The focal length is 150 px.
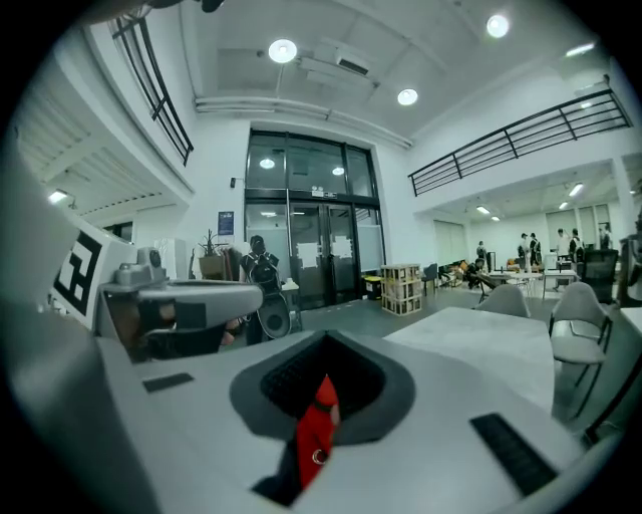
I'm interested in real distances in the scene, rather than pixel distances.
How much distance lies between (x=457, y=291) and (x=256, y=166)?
19.081 feet

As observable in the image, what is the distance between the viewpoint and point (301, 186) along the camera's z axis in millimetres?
3270

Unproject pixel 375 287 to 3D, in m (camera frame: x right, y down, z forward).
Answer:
(1.175, 0.743, 3.450)

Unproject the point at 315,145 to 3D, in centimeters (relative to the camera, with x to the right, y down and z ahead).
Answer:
(-27.8, -292.7, 345.8)

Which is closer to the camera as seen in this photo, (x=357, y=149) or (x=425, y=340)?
(x=425, y=340)

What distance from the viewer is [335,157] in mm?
3655

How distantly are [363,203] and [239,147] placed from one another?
10.470ft

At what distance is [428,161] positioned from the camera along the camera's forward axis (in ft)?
11.23

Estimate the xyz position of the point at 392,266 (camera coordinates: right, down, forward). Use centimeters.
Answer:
(119.1, 18.3, 257.3)

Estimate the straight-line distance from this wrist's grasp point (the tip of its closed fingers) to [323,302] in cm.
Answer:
334.4

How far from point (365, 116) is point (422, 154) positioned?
6.521ft

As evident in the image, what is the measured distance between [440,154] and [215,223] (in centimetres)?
556.0

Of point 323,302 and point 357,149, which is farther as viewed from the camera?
point 357,149

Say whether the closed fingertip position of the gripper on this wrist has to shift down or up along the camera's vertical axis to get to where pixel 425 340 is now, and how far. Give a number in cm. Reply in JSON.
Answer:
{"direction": "down", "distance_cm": 31.5}

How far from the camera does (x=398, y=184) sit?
152.66 inches

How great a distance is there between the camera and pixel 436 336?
1.785ft

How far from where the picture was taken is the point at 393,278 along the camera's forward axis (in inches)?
100.58

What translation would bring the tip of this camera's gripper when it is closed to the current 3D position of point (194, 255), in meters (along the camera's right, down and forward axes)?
(-1.988, -0.065, 1.759)

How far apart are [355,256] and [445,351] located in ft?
10.60

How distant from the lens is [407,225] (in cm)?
385.7

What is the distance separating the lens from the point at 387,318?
2.36 meters

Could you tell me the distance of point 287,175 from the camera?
3143 mm

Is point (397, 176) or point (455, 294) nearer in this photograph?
point (455, 294)

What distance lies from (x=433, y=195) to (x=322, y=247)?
3.43 m

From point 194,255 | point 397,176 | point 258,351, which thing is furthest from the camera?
point 397,176

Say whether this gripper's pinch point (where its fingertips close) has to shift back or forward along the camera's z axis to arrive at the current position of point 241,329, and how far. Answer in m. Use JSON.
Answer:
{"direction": "forward", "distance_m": 2.066}

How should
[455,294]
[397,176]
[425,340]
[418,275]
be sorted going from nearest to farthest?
[425,340]
[418,275]
[455,294]
[397,176]
